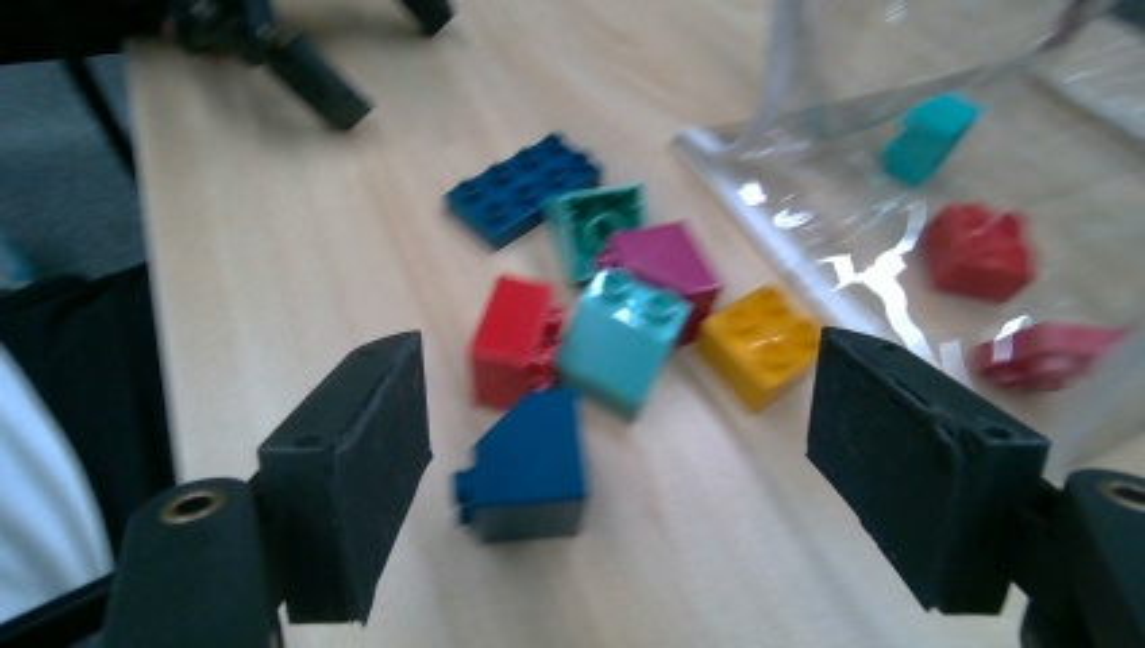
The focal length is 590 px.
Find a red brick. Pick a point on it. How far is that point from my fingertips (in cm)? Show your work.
Where the fingertips would meet: at (618, 358), depth ~ 11.2 cm
Red brick: at (517, 336), depth ~ 17.3 cm
Forward = object depth - fingertip depth = 17.3 - 11.2 = 6.1 cm
Right of the fingertips ~ -2.5 cm
Down from the fingertips ~ -0.3 cm
Total distance = sqrt(forward**2 + right**2 + down**2) = sqrt(6.1**2 + (-2.5)**2 + (-0.3)**2) = 6.6 cm
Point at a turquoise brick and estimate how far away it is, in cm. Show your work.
Location: (622, 336)
Opposite edges: (589, 392), (646, 284)
Size in the image = sqrt((646 - 589)**2 + (392 - 284)**2) = 122 px
Physical size ~ 3.9 cm
Depth = focal length * physical size / size in the image = 590 * 3.9 / 122 = 18.9 cm
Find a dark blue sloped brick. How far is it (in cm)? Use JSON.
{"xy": [525, 468], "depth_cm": 14.8}
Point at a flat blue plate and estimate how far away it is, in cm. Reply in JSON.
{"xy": [525, 190], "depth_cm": 23.9}
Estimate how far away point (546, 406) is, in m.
0.16
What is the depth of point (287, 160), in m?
0.26
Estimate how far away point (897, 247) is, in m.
0.25
